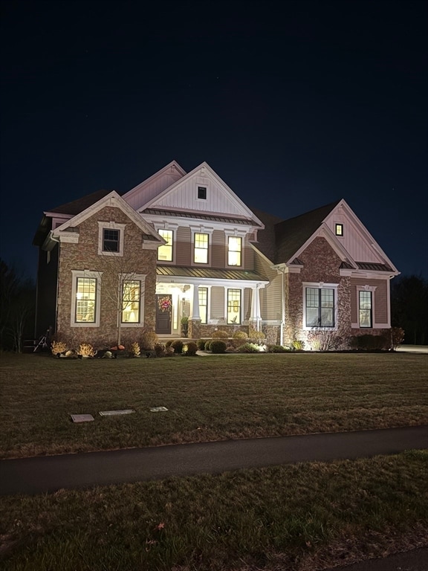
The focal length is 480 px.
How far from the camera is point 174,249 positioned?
85.4 feet

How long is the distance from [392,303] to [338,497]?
48.0 m

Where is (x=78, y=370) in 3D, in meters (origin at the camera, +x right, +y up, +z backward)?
(-4.22, -2.65, -15.07)

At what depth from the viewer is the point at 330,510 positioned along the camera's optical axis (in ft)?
16.4

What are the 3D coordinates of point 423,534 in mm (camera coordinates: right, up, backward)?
(1990, -2372, -4609)

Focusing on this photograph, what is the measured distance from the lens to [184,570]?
3836mm

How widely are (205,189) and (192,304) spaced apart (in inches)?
261

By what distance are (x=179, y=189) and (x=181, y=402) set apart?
17.8m

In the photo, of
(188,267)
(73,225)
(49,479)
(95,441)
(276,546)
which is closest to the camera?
(276,546)

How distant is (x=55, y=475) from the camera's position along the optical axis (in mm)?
6039

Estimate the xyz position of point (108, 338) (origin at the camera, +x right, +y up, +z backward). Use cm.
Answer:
(-475, -239, -2175)

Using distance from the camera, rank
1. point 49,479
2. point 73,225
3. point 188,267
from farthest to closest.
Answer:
point 188,267, point 73,225, point 49,479

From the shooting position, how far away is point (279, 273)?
2625cm

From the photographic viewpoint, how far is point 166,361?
1753cm

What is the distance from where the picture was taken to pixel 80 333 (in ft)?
70.1

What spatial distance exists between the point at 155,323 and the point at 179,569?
21.0 m

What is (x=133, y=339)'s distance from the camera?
22.2m

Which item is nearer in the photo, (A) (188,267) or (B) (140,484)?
(B) (140,484)

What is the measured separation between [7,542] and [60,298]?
17.9 m

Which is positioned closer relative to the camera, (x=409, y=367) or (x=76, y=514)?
(x=76, y=514)

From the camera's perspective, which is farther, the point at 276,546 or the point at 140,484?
the point at 140,484

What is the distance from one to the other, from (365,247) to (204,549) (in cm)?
2798

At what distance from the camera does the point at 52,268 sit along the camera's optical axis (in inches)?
949
